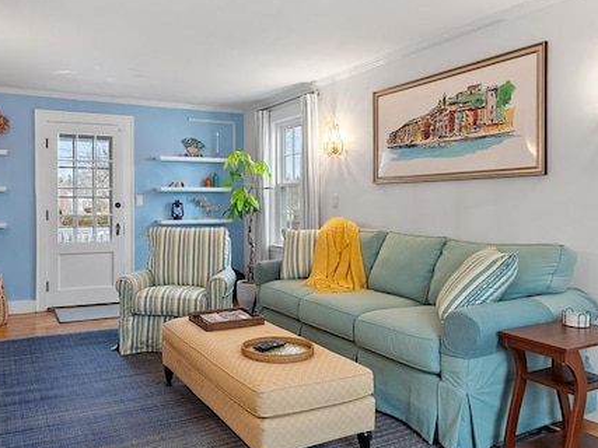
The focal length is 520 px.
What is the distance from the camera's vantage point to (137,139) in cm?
583

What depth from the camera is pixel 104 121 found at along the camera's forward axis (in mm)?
5596

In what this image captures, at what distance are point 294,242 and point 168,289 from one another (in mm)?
1073

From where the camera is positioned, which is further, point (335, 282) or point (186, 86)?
point (186, 86)

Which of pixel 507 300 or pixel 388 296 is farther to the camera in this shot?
pixel 388 296

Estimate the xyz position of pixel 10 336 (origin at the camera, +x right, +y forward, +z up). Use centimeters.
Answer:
(-244, 426, -95)

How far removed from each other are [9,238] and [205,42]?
3.06 m

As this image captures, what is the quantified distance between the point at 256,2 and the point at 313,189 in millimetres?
2306

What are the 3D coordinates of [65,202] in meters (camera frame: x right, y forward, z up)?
(-2.52, 5.43, 0.23)

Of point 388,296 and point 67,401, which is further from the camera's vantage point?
point 388,296

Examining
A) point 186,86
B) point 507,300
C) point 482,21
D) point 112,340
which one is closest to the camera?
point 507,300

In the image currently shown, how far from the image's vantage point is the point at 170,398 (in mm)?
3040

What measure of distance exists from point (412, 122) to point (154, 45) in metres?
2.03

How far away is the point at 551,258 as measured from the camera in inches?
116

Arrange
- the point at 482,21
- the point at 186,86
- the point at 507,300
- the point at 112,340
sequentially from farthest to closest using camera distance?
the point at 186,86 > the point at 112,340 > the point at 482,21 > the point at 507,300

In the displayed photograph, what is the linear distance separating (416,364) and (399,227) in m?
1.73

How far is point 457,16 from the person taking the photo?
3.35 meters

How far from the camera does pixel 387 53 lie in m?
4.17

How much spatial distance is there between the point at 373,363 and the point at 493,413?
653 mm

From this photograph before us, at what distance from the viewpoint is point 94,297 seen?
18.5 feet

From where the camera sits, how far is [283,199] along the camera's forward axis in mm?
5858

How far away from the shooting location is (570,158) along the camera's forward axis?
3.05m

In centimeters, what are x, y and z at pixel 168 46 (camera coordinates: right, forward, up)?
(-98, 381, 134)
